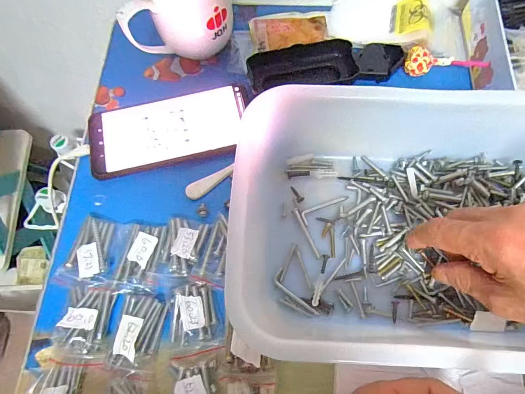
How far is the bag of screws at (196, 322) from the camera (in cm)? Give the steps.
Edges: (196, 283), (196, 351)
Real size: about 5.6 cm
Size in the image = 351 - 283 = 68 px
Focal length: about 320 px
Depth = focal length * real size / size in the image = 320 * 5.6 / 68 = 26.4 cm
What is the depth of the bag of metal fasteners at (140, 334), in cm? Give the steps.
Edges: (149, 295), (126, 374)
Real size: about 6.6 cm
Size in the image = sqrt((149 - 126)^2 + (374 - 295)^2) = 82 px
Depth = focal length * real size / size in the image = 320 * 6.6 / 82 = 25.8 cm
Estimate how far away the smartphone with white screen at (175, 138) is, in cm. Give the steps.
Edges: (88, 144), (243, 111)
Real size: about 16.2 cm
Size in the image = sqrt((243 - 88)^2 + (144 - 111)^2) = 158 px
Depth = focal length * real size / size in the image = 320 * 16.2 / 158 = 32.8 cm
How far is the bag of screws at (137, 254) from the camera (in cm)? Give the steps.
Edges: (147, 225), (132, 290)
Real size: about 5.9 cm
Size in the image = sqrt((147 - 132)^2 + (290 - 225)^2) = 67 px
Depth = focal length * real size / size in the image = 320 * 5.9 / 67 = 28.2 cm
